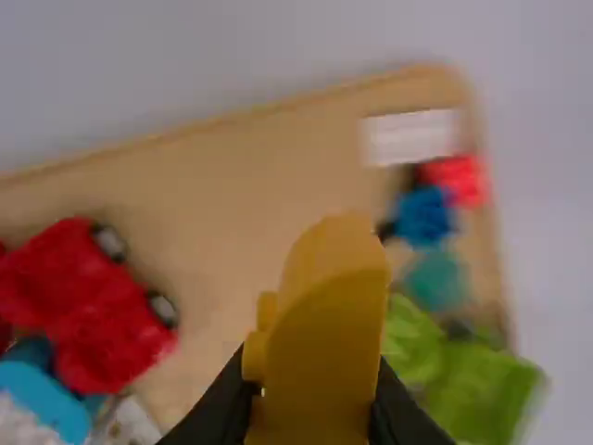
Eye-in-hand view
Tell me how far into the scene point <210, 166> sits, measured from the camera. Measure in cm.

21.5

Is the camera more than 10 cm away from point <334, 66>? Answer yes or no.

yes

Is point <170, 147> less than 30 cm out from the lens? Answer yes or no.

yes

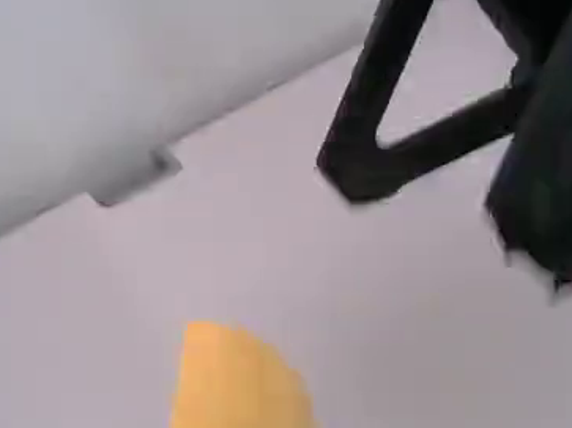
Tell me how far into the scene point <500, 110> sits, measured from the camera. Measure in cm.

15.1

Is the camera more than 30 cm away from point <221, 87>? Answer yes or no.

yes

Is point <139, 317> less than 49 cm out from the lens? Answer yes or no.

yes

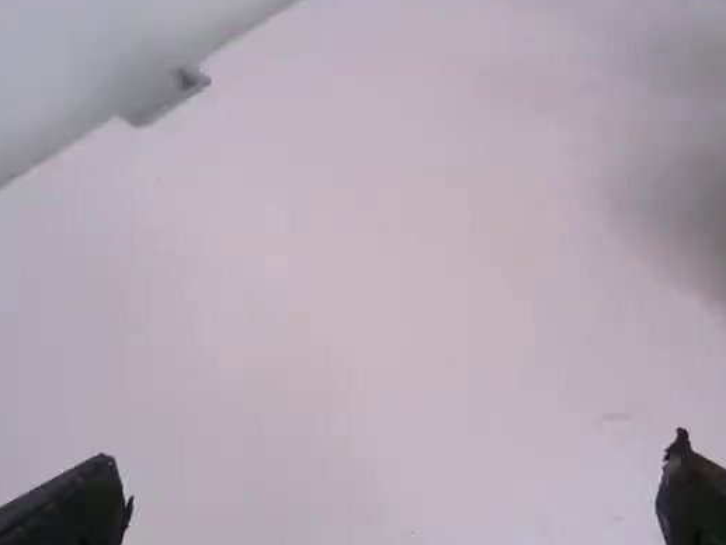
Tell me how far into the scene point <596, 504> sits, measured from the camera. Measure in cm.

20.4

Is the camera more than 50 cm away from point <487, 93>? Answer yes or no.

no

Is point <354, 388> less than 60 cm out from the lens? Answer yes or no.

yes

